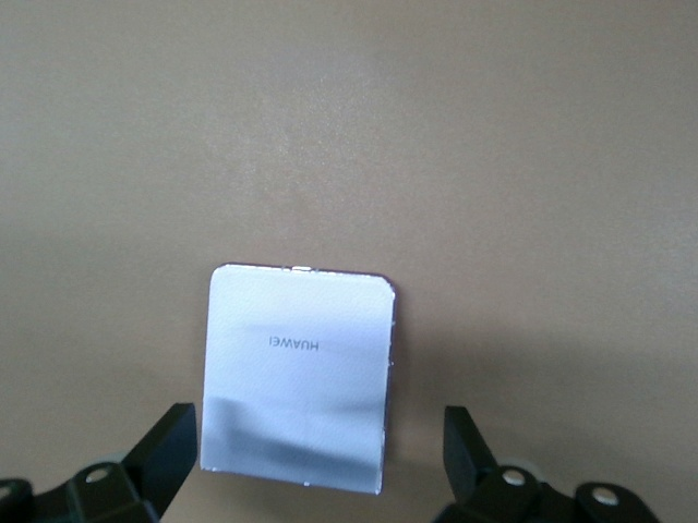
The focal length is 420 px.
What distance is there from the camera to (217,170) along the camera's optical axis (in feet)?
0.60

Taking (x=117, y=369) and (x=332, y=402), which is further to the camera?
(x=117, y=369)

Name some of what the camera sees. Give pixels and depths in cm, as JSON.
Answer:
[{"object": "lilac phone", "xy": [297, 376], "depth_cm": 16.8}]

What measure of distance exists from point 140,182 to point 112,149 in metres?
0.02

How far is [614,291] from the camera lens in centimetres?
16.8

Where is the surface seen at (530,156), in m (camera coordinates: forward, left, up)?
(0.171, -0.073, 0.044)

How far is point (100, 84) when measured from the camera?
188 millimetres

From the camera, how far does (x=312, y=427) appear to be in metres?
0.17

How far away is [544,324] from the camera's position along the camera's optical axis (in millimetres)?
171

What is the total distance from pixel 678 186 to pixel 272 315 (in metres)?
0.17

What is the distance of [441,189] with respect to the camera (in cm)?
17.4

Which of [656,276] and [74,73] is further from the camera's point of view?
[74,73]

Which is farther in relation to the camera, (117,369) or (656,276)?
(117,369)

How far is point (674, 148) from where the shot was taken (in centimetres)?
16.6

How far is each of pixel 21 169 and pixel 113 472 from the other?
0.16 metres

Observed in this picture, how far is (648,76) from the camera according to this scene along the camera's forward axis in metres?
0.17

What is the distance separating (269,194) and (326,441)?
10.5 centimetres

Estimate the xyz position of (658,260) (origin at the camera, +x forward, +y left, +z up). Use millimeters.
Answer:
(167, -122, 1)
